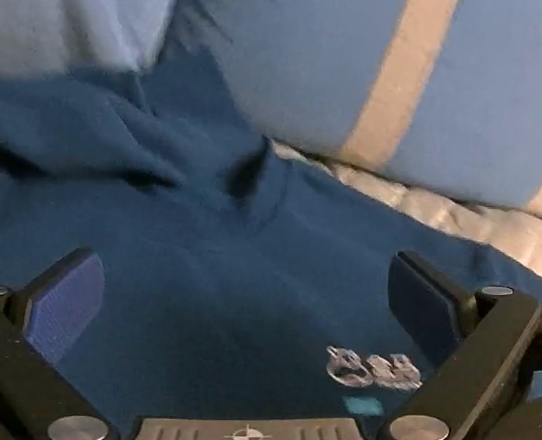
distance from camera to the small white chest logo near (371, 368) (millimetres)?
310
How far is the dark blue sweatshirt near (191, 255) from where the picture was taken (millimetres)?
313
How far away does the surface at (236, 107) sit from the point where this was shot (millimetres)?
385
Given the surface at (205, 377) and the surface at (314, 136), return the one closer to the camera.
surface at (205, 377)
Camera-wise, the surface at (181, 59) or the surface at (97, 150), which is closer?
surface at (97, 150)
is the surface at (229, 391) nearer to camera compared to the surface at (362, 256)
yes
